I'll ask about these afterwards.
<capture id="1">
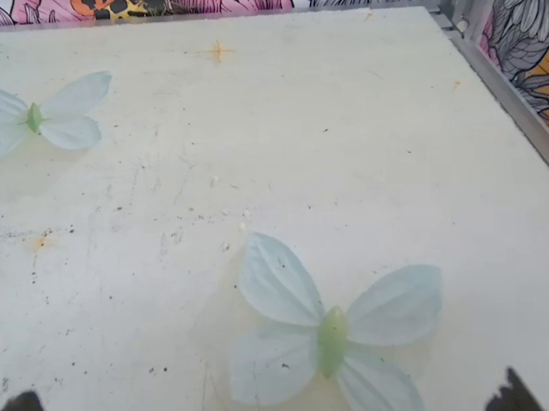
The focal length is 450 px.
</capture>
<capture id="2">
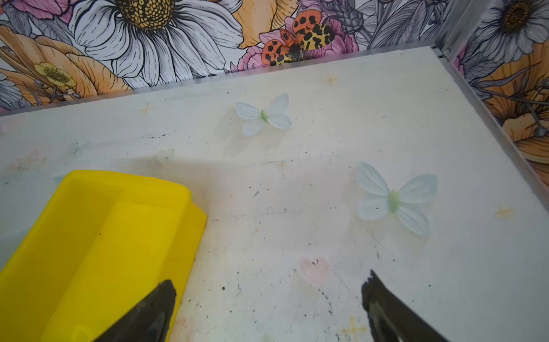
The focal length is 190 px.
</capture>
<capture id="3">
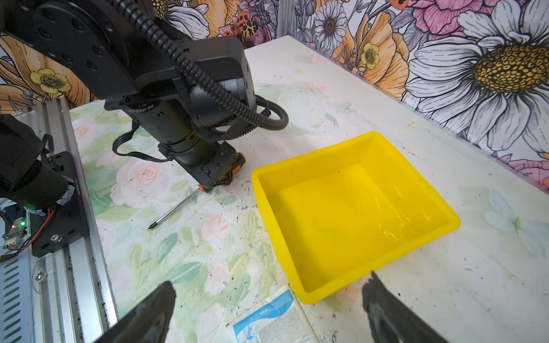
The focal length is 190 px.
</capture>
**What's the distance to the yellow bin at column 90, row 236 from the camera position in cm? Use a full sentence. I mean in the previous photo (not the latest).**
The distance between the camera and the yellow bin at column 90, row 236 comes out to 27.0 cm.

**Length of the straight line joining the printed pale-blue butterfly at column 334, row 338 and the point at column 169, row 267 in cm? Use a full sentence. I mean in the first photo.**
Between the printed pale-blue butterfly at column 334, row 338 and the point at column 169, row 267, the distance is 9.0 cm.

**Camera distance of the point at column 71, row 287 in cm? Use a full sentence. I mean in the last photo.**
Measured from the camera, the point at column 71, row 287 is 27.3 cm away.

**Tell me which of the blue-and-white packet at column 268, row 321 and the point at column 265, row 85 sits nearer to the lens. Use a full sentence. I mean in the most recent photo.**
Of the blue-and-white packet at column 268, row 321 and the point at column 265, row 85, the lower depth value goes to the blue-and-white packet at column 268, row 321.

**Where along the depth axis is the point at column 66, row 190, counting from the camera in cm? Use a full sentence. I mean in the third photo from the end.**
The point at column 66, row 190 is at a depth of 26.7 cm.

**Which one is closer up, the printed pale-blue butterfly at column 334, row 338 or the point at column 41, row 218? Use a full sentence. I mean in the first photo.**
When the printed pale-blue butterfly at column 334, row 338 and the point at column 41, row 218 are compared by distance to the camera, the closer is the printed pale-blue butterfly at column 334, row 338.

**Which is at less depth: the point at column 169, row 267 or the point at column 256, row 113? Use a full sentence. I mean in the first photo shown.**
Of the point at column 256, row 113 and the point at column 169, row 267, the one nearer the lens is the point at column 169, row 267.

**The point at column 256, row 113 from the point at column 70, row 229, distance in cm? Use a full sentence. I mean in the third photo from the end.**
The estimated distance from the point at column 70, row 229 to the point at column 256, row 113 is 14.0 cm.

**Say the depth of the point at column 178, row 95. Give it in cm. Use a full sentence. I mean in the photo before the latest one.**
Seen from the camera, the point at column 178, row 95 lies at a depth of 40.4 cm.

